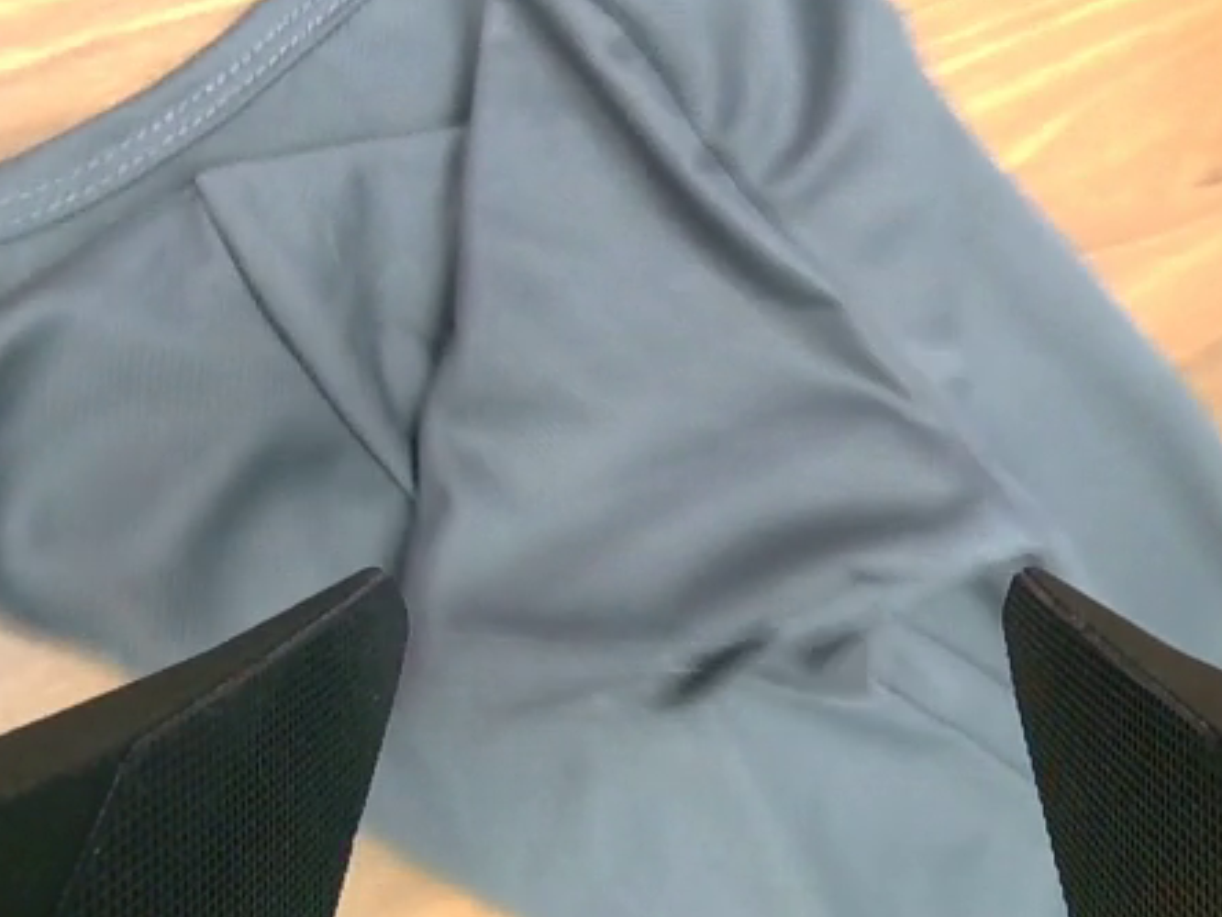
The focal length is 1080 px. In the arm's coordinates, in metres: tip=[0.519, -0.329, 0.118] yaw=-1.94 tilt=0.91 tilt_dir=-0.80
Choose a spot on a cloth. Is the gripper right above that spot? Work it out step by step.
Cloth: at (681, 334)
Where the gripper would land: (502, 516)
Error right in the image ≈ 0.042 m
Error up in the image ≈ 0.040 m
Image right, in the arm's axes = (cos(yaw), sin(yaw)) = (cos(-1.94), sin(-1.94)) = (-0.361, -0.933)
Image up, in the arm's axes = (-sin(yaw), cos(yaw)) = (0.933, -0.361)
Move = error right × image right + error up × image up = 0.042 × (-0.361, -0.933) + 0.040 × (0.933, -0.361) = (0.022, -0.054) m
Target = tip + move = (0.519, -0.329) + (0.022, -0.054) = (0.541, -0.383) m
Distance to move = √(0.022² + (-0.054)²) = 0.058 m
Lined up (within 0.02 m)? 0.058 ≥ 0.02, so no
